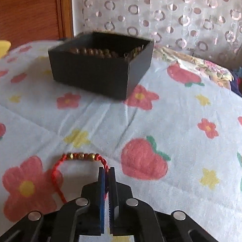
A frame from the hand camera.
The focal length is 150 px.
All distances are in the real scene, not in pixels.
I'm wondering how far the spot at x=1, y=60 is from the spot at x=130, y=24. 1865mm
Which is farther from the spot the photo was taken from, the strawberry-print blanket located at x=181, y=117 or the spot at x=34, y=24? The spot at x=34, y=24
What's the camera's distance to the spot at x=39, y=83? 221mm
